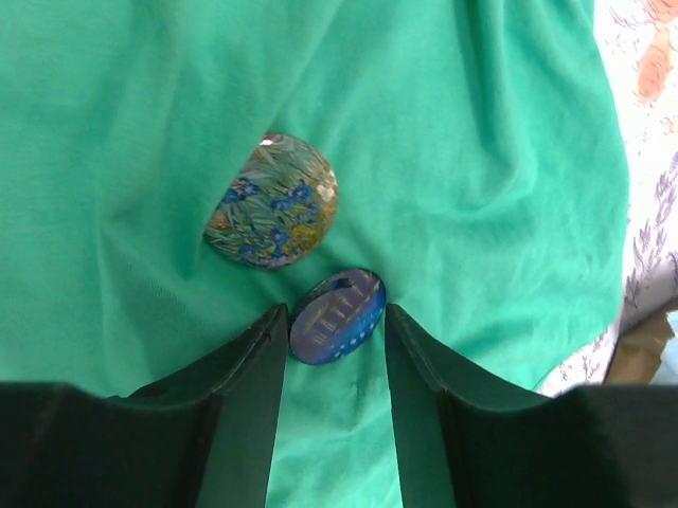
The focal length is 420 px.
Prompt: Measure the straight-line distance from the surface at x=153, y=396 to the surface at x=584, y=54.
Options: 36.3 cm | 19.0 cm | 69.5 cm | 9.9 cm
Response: 19.0 cm

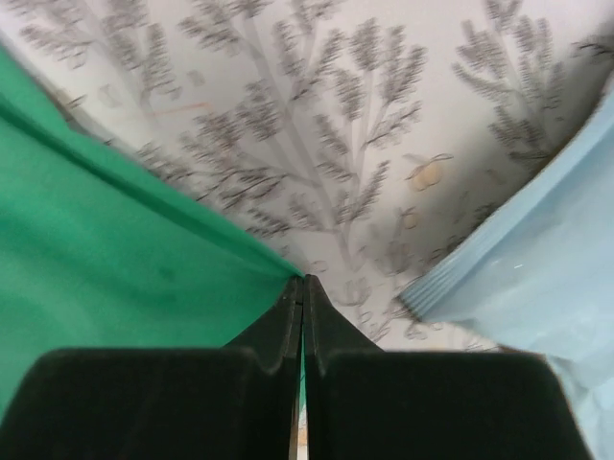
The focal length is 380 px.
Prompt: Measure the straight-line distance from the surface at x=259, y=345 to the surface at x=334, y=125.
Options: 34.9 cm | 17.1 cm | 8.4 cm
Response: 8.4 cm

